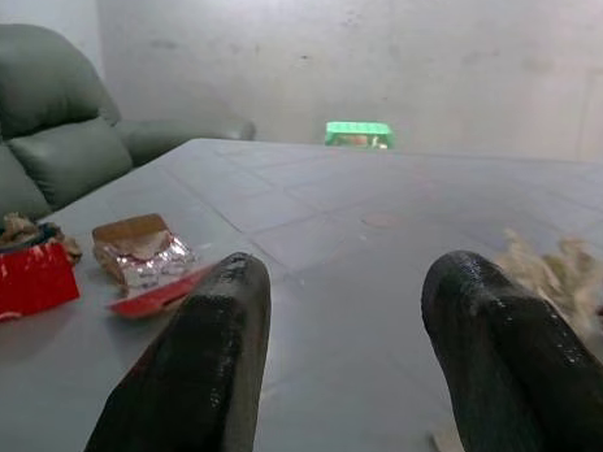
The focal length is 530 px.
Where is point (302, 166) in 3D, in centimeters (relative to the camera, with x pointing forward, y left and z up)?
(88.7, -0.1, 9.8)

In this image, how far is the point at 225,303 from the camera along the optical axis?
74mm

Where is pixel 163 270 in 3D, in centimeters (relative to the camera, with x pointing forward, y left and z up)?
(47.9, 12.6, -4.1)

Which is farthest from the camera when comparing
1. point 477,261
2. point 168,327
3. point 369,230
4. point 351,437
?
point 369,230

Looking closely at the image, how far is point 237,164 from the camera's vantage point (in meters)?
0.897

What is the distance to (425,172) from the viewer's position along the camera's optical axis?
34.47 inches

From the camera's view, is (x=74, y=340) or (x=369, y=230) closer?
(x=74, y=340)

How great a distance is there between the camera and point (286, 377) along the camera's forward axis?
345 mm

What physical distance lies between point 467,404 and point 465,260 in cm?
2.8

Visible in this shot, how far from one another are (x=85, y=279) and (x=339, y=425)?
28.1 centimetres

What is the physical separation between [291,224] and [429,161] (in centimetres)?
39.9

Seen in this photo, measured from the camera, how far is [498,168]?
0.897 metres

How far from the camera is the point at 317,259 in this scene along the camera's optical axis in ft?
1.715

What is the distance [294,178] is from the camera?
832 millimetres

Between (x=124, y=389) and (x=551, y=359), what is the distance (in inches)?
2.03

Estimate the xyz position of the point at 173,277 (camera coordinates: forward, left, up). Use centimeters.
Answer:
(46.3, 11.2, -4.5)

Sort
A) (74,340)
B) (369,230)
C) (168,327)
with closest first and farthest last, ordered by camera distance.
(168,327) < (74,340) < (369,230)

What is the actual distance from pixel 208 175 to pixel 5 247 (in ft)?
1.363

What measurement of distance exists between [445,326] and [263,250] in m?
0.456

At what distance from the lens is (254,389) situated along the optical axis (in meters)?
0.079

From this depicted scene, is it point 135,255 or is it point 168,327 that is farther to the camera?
point 135,255

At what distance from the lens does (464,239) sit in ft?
1.920
